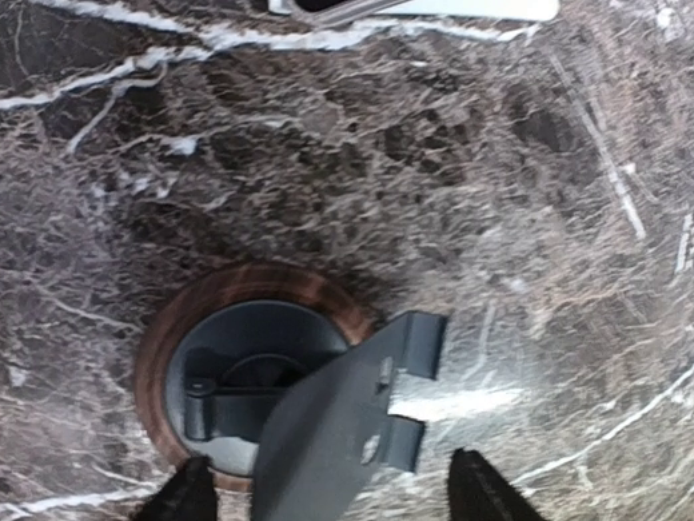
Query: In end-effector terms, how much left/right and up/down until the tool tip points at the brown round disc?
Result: left: 29 millimetres, up: 9 millimetres
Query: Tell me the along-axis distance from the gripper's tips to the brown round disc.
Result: about 72 millimetres
